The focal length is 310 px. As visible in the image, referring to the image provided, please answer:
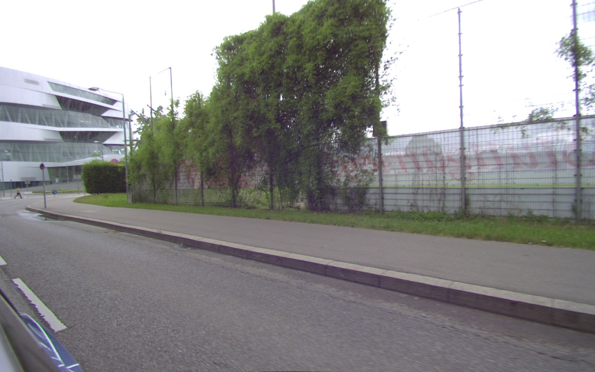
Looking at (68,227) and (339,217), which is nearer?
(339,217)

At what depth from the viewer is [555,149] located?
787cm

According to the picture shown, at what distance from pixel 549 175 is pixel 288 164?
8344mm

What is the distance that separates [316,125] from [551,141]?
6.86 meters

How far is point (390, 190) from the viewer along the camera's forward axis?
10496 mm

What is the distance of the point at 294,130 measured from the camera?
40.9 ft

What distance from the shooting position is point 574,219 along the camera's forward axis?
7705 mm

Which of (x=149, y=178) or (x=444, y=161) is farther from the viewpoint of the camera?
(x=149, y=178)

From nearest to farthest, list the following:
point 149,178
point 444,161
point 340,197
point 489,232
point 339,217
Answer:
point 489,232
point 444,161
point 339,217
point 340,197
point 149,178

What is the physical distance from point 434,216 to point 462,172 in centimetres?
147

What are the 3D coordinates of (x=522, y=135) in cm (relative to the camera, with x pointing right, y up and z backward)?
(615, 129, -828)

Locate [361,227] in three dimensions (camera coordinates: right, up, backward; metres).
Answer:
(1.86, -1.11, -8.34)

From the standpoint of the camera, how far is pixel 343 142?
1106cm

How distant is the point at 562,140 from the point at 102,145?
5690 centimetres

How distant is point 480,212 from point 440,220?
1.09 m

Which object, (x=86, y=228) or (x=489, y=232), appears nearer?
(x=489, y=232)

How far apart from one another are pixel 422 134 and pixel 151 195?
1695cm

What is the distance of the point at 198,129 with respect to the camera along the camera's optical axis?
16331mm

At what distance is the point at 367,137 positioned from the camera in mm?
10307

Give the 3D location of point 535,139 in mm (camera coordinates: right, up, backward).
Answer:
(6371, 1167, -8129)

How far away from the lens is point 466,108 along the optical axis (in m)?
9.07

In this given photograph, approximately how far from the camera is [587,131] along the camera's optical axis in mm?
7478

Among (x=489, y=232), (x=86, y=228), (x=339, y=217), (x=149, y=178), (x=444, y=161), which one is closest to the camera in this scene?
(x=489, y=232)
